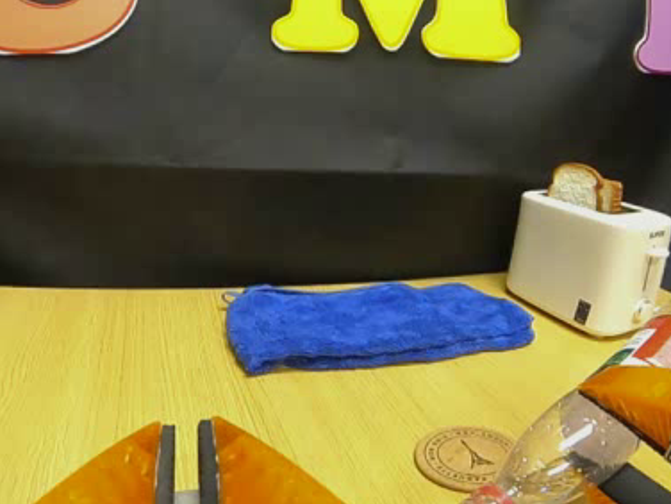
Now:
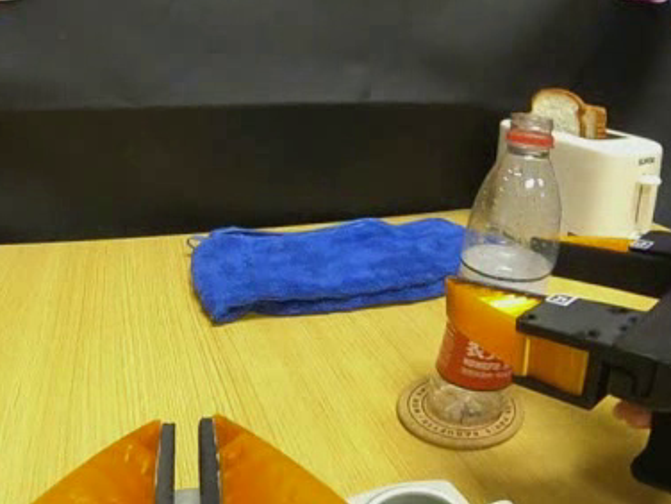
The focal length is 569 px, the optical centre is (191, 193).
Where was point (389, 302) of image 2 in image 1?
[411, 361]
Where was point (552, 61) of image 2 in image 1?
[575, 134]
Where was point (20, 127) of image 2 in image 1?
[69, 177]
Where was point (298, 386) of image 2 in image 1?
[326, 434]
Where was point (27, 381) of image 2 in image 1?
[74, 421]
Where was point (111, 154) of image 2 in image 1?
[154, 208]
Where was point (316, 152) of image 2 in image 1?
[348, 215]
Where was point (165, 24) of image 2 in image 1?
[214, 87]
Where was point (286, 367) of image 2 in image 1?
[315, 417]
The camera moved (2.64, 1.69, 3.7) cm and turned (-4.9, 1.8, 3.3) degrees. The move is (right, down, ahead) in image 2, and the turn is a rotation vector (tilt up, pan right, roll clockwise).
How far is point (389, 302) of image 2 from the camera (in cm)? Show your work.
Match in image 1: (411, 361)
Lens distortion: too large to triangulate
Depth by eye ≈ 51.9 cm
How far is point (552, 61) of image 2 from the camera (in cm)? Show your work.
Match in image 1: (575, 134)
Lens distortion: too large to triangulate
Depth by eye ≈ 65.0 cm
